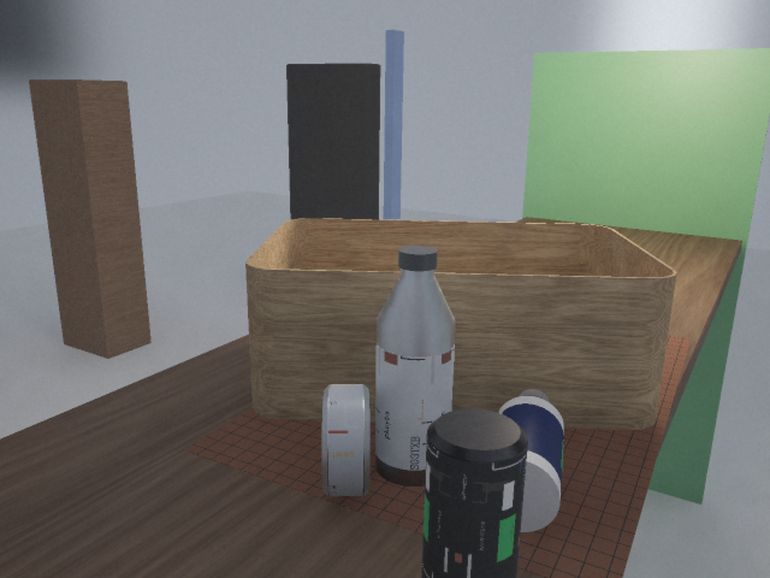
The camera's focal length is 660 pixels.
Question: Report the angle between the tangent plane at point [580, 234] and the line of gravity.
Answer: 0°

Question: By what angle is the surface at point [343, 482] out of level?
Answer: 72°

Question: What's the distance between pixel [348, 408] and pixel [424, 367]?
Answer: 65 millimeters

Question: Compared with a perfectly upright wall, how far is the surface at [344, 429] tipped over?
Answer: 39°

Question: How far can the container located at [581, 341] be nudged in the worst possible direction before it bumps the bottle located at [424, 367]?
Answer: 44 millimeters

